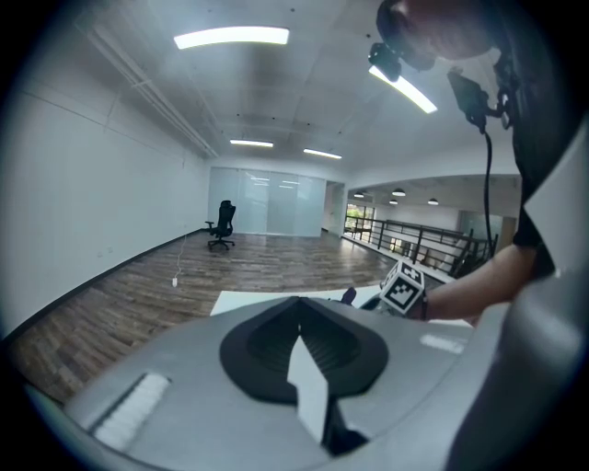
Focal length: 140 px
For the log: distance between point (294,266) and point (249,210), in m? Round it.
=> I'd say 2.8 meters.
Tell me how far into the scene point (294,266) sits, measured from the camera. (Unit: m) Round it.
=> Point (294,266) sits about 2.5 meters away.
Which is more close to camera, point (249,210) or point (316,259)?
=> I'd say point (316,259).
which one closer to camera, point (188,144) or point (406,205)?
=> Point (188,144) is in front.
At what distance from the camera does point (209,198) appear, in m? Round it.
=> 4.2 meters, roughly.
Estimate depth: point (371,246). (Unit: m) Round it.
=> I'd estimate 4.1 meters.
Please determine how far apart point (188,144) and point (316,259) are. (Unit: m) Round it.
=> Somewhere around 4.4 meters.
